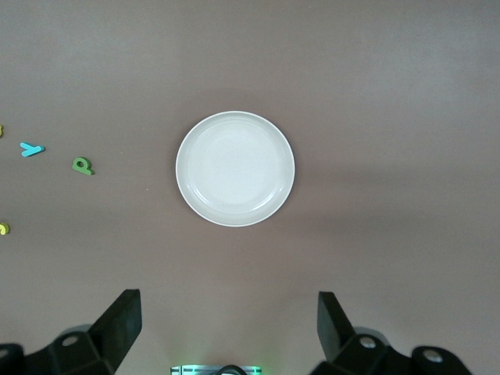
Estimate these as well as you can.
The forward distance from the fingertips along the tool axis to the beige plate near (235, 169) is 0.37 metres.
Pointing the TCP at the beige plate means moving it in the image up.
